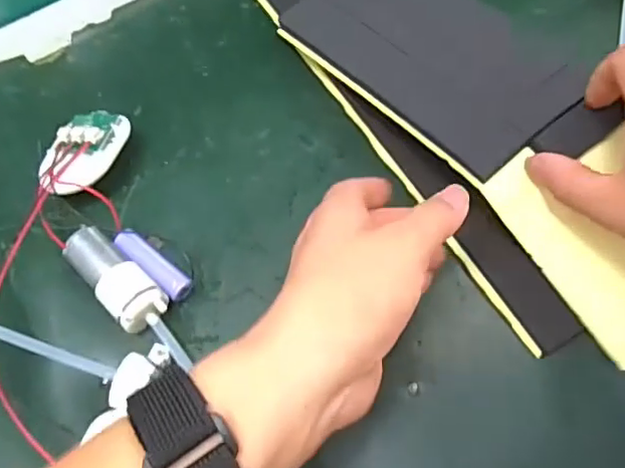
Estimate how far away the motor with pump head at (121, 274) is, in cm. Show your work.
Opposite edges: (69, 237), (147, 324)
Actual size ≈ 6.3 cm
Apparent size = √((147 - 69)² + (324 - 237)²) = 117 px
Focal length ≈ 590 px
Depth = focal length · actual size / apparent size = 590 · 6.3 / 117 = 31.8 cm
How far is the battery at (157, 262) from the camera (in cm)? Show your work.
Opposite edges: (119, 232), (186, 295)
Actual size ≈ 5.1 cm
Apparent size = √((186 - 119)² + (295 - 232)²) = 92 px
Depth = focal length · actual size / apparent size = 590 · 5.1 / 92 = 32.7 cm
